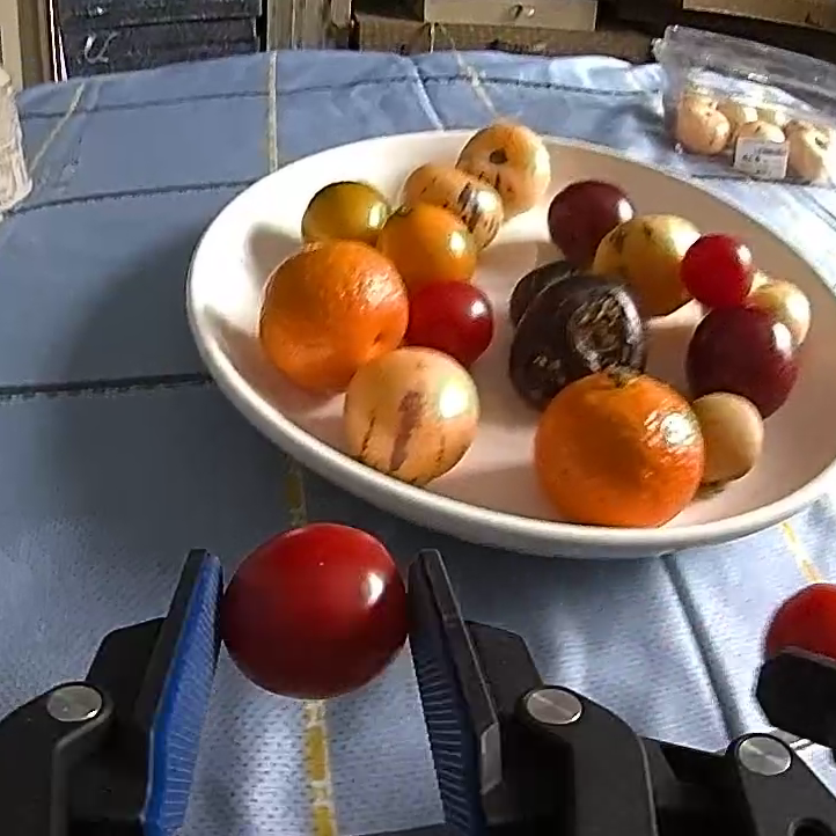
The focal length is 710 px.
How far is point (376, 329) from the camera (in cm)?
21.2
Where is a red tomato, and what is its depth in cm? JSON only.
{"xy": [315, 613], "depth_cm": 11.2}
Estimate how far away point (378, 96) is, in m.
0.488
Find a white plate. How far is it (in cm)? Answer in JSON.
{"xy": [805, 434], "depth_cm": 19.7}
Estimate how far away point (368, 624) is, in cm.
11.3
